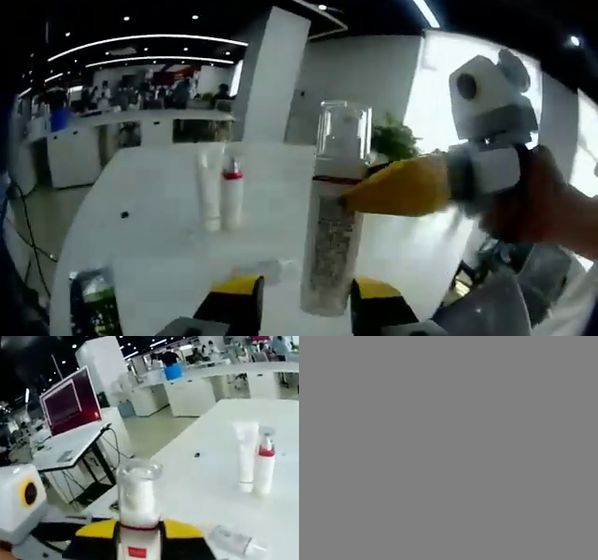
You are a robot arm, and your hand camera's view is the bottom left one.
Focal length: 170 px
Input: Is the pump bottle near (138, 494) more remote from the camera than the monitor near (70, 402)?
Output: no
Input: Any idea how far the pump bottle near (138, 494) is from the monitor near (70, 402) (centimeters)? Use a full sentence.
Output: The actual distance between the pump bottle near (138, 494) and the monitor near (70, 402) is close to 67.2 cm.
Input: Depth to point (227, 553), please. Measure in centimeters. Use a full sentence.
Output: The distance from the camera to point (227, 553) comes out to 25.1 cm.
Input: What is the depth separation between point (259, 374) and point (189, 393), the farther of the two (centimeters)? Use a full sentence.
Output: Point (189, 393) is farther from the camera than point (259, 374) by 114.0 cm.
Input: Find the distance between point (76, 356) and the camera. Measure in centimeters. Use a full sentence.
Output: Point (76, 356) appears at a camera distance of 433.2 cm.
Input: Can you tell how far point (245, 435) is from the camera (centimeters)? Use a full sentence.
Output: The picture puts point (245, 435) at a depth of 30.9 cm.
